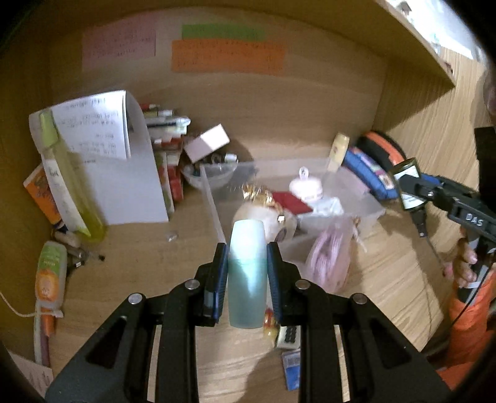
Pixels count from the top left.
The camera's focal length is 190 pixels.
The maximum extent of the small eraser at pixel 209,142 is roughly 7.1 centimeters.
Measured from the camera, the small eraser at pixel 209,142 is 29.3 centimeters away.
